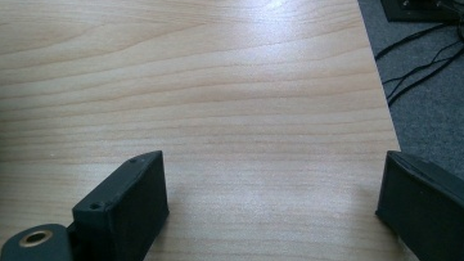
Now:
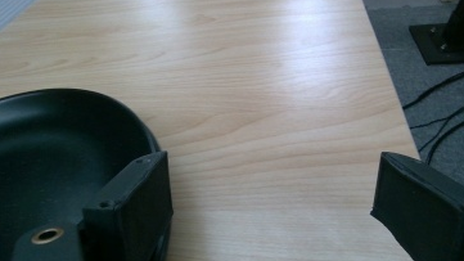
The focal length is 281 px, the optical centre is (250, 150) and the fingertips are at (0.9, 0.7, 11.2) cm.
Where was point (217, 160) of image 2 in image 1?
[93, 88]
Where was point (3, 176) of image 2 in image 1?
out of view
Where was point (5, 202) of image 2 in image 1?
out of view
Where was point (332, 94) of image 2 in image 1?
[273, 4]
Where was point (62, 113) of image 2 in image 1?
out of view
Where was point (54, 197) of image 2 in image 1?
out of view
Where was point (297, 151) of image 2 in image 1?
[215, 78]
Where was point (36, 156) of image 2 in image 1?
out of view
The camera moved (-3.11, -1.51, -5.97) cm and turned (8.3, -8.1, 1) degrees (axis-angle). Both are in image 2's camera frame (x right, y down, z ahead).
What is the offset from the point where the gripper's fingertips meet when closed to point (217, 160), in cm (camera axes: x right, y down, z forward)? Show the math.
Same point in image 1: (93, 88)
Lens distortion: small
Without the rotation = (93, 88) rotated by (-8.3, 8.1, -1) degrees = (143, 134)
Parallax in x = 143 − 217 = -74 px
Pixels from centre = 143 − 250 = -107 px
Depth = (focal length × move right − pixels from centre × move ahead) ÷ parallax = (281 × (-3.11) − (-107) × (-5.97)) ÷ (-74) = (-873.91 − 638.79) ÷ (-74) = -1512.7 ÷ (-74) = 20.4 cm
Right of the camera = (x − centre x) × depth ÷ focal length = (217 − 250) × 20.4 ÷ 281 = -2.4 cm
Down from the camera = (y − centre y) × depth ÷ focal length = (160 − 150) × 20.4 ÷ 281 = 0.7 cm
From the fingertips = (right, down, depth) − fingertips = (-2.4, 0.7, 20.4) − (0.9, 0.7, 11.2) = (-3.3, 0.0, 9.2) cm
Would the fingertips close on that exact spot? no
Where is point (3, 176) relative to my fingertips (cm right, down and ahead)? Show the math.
Same point in image 1: out of view, so can't triangulate
Depth ≈ 19.8 cm
Right of the camera ≈ -17.6 cm
Down from the camera ≈ 1.9 cm
From the fingertips = (right, down, depth) − fingertips = (-17.6, 1.9, 19.8) − (0.9, 0.7, 11.2) = (-18.5, 1.2, 8.6) cm
Would the fingertips close on that exact spot? no
